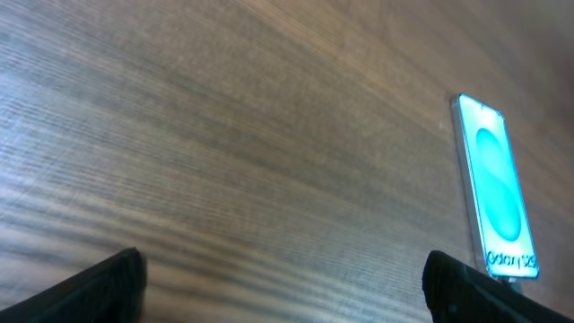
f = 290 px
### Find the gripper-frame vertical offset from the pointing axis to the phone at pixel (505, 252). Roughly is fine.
down: 8 cm

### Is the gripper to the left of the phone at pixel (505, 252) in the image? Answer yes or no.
yes

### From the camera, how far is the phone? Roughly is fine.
21 cm

